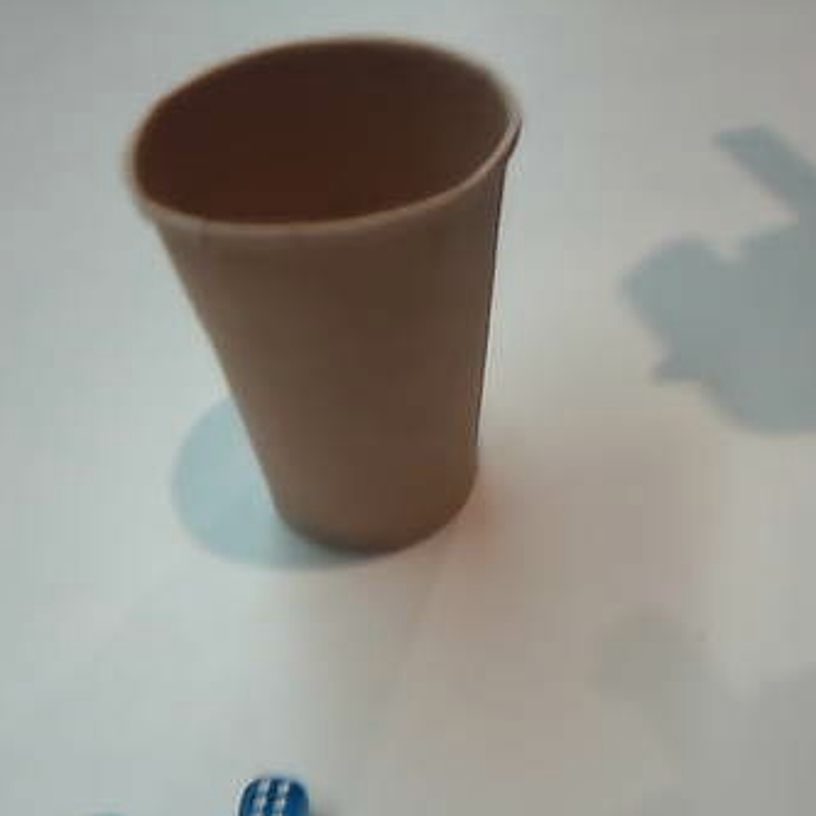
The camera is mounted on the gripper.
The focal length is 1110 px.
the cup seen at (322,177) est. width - 6.3 cm
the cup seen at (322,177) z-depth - 25.7 cm
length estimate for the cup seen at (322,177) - 10.4 cm
